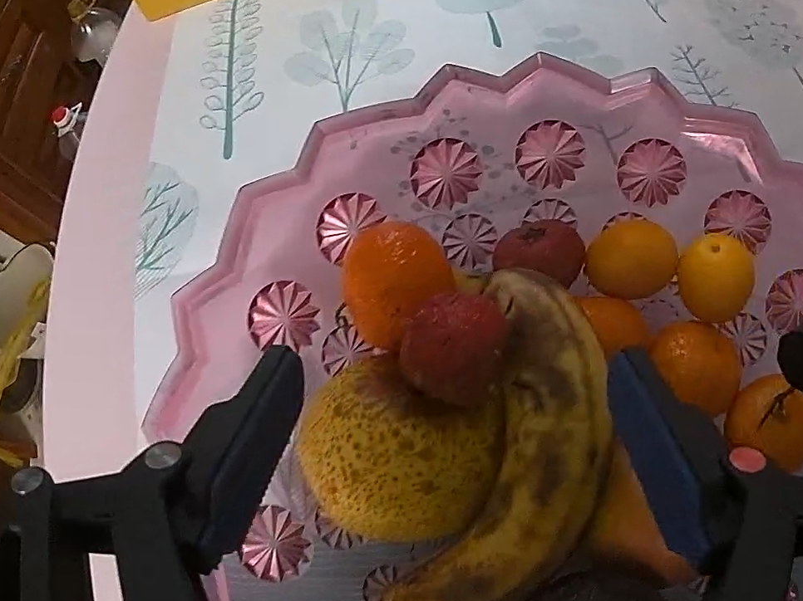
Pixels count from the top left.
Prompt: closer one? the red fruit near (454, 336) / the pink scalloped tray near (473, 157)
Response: red fruit

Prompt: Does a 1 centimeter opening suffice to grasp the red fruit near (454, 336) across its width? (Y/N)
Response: N.

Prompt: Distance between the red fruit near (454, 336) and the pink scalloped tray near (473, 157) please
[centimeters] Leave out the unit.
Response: 8.9

